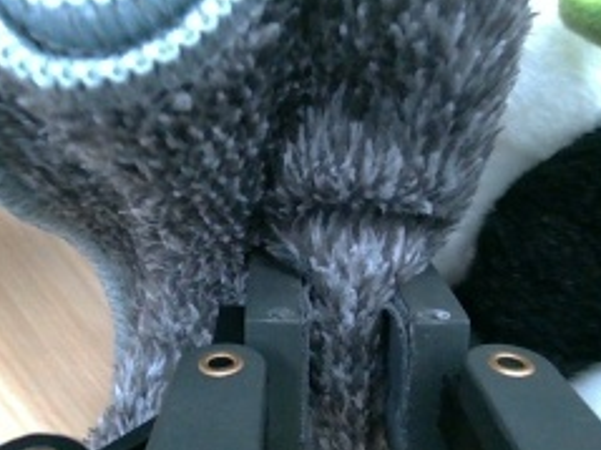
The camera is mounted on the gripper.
Query: The surface at 225,353 closer than the surface at 461,84?
Result: yep
Query: So how far away from us is the grey fuzzy sock @ 310,134 in this picture (cm)? Number only.
Result: 8.1
Query: Which is farther out, the surface at 16,247 or the surface at 84,56?
Result: surface at 16,247
Query: In this picture, how far from the camera is the surface at 49,91 (cm)? Number only.
Result: 6.4
Query: Which has the larger depth value, the surface at 230,69 or the surface at 81,373?
Result: surface at 81,373
Query: What's the spatial distance between the grey fuzzy sock @ 310,134 and the surface at 230,69 (cm)? Number only.
Result: 1.5
Query: Give me the direct distance from the surface at 461,84 to the surface at 49,91. Report lengths in cm. Number only.
Result: 6.4
